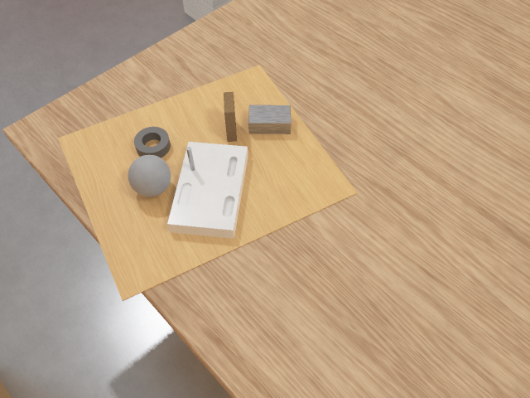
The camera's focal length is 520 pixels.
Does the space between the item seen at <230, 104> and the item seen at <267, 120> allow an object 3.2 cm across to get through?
No.

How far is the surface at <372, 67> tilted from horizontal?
0 degrees.

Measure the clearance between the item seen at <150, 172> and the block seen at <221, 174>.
1.2 cm.

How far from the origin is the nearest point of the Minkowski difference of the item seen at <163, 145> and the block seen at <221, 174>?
3.6 cm.

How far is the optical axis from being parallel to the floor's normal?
34 degrees.

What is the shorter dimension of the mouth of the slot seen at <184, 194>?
1.6 cm.

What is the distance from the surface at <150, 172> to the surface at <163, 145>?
9.9 cm.

